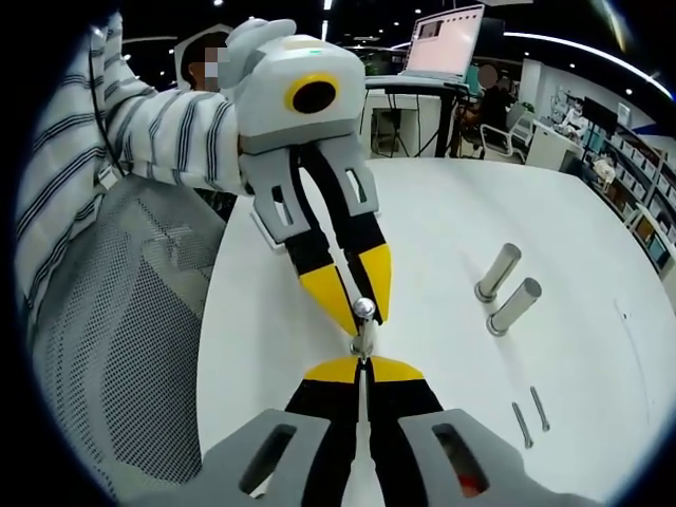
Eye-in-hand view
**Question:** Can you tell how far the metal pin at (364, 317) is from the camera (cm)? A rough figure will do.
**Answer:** 13 cm

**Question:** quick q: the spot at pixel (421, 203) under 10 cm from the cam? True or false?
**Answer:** false

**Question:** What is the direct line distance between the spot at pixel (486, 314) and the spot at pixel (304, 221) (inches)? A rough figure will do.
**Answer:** 7 in

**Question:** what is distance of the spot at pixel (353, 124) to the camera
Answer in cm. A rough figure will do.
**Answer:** 13 cm

